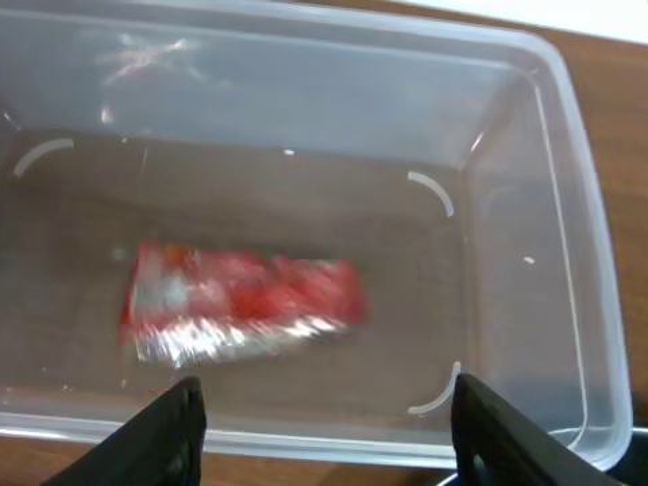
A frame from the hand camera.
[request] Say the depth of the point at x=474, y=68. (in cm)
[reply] 21.7 centimeters.
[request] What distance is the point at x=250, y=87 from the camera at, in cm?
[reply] 24.7 centimeters.
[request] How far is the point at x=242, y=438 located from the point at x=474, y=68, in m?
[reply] 0.197 meters.
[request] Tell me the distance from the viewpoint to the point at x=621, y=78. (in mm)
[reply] 331 millimeters.
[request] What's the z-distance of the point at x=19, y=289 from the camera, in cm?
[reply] 24.3 centimeters.
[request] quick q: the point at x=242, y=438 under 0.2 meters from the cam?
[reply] Yep.
